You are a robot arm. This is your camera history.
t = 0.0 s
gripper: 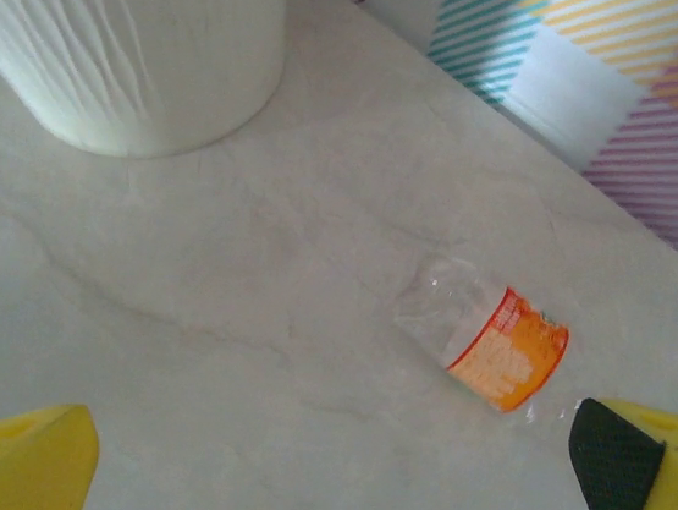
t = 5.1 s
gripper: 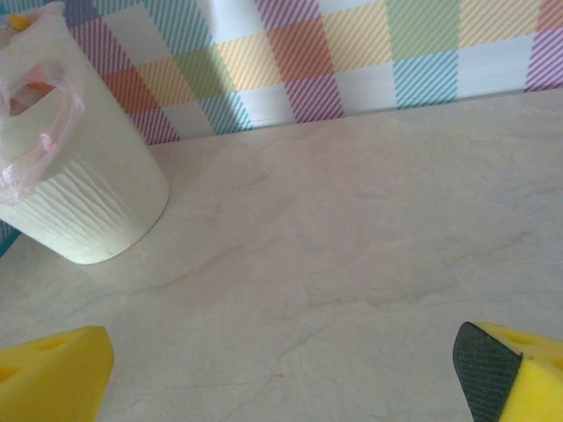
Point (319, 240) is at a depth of 440 millimeters.
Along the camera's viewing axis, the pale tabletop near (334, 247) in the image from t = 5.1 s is 426 millimeters out.
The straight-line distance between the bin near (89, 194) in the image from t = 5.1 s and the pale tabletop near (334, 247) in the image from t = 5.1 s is 338 millimeters.
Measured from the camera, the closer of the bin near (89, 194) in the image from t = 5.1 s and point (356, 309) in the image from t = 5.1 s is point (356, 309) in the image from t = 5.1 s.
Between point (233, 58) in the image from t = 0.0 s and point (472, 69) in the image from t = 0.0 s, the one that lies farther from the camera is point (472, 69) in the image from t = 0.0 s.
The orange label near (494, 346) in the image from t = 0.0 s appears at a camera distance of 250 millimeters.
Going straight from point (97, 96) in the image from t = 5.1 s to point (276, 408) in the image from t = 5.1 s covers 437 millimeters.
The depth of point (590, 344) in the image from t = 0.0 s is 310 millimeters.
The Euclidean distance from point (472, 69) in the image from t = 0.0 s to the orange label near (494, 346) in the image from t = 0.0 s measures 266 millimeters.
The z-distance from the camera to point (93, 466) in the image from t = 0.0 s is 94 millimeters.
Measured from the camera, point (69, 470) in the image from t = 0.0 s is 84 millimeters away.
